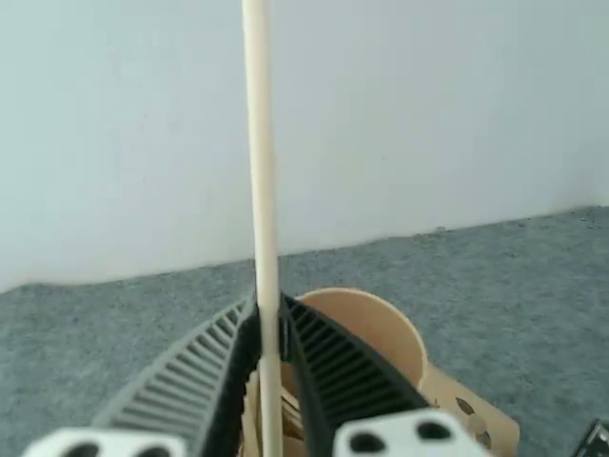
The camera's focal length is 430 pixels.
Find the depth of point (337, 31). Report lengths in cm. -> 41.0 centimetres.
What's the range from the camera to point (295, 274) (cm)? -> 50.6 centimetres or so.
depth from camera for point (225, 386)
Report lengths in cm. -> 8.9 centimetres, roughly.
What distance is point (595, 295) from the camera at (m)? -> 0.509 metres.
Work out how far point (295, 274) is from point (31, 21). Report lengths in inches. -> Best guess: 13.5 inches.
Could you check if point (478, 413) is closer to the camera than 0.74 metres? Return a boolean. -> true
